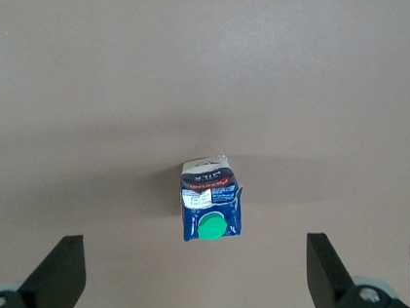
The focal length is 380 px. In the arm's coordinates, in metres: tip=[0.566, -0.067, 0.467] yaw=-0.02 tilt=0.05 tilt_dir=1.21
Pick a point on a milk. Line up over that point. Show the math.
Milk: at (211, 211)
Where the gripper would land: (207, 118)
Offset right in the image: about 0.006 m
Offset up in the image: about -0.085 m
Image right, in the arm's axes = (cos(yaw), sin(yaw)) = (cos(-0.02), sin(-0.02)) = (1.000, -0.020)
Image up, in the arm's axes = (-sin(yaw), cos(yaw)) = (0.020, 1.000)
Move = offset right * image right + offset up * image up = 0.006 * (1.000, -0.020) + (-0.085) * (0.020, 1.000) = (0.004, -0.085) m
New position = tip + move = (0.566, -0.067) + (0.004, -0.085) = (0.570, -0.152) m
Length of the move = sqrt(0.004^2 + (-0.085)^2) = 0.085 m
Lined up to begin with (within 0.02 m)? 0.085 >= 0.02, so no
